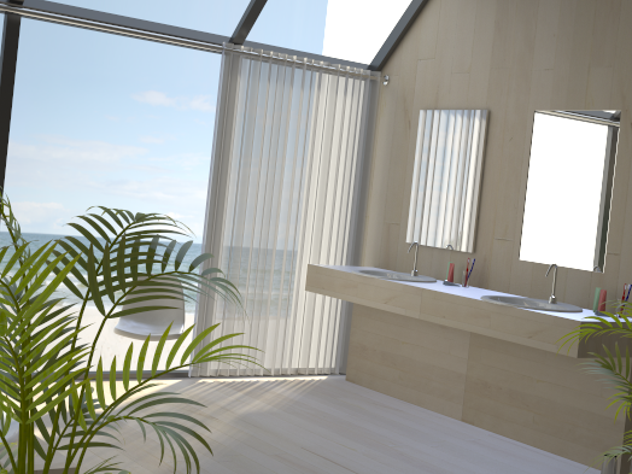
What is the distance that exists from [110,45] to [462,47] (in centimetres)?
1082

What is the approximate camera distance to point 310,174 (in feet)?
23.0

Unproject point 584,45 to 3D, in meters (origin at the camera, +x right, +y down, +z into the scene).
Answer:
(1.48, -1.06, 5.76)

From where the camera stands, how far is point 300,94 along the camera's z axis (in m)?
6.91

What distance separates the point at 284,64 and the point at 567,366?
8.76ft

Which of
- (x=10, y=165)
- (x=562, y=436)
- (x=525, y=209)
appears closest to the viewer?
(x=562, y=436)

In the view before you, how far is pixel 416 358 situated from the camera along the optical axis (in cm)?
661

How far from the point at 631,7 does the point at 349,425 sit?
2.71m

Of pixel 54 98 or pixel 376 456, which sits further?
pixel 54 98

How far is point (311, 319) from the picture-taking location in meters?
7.12

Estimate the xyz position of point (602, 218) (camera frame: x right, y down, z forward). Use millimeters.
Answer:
(1525, -96, 5588)

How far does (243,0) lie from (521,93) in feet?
37.7

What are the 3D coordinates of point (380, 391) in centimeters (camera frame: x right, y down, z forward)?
(42, 100, 690)

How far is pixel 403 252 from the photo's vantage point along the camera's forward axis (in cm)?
701

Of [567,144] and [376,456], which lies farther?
[567,144]

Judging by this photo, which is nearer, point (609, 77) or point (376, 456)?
point (376, 456)

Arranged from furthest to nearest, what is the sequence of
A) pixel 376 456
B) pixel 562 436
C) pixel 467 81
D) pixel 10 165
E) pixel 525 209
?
pixel 10 165 → pixel 467 81 → pixel 525 209 → pixel 562 436 → pixel 376 456

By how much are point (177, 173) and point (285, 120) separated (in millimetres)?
10261

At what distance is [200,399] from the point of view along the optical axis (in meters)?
6.18

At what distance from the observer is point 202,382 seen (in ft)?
22.0

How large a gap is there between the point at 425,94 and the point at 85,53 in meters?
10.6

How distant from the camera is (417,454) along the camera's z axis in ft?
17.5

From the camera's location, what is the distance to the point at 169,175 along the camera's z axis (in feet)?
55.5
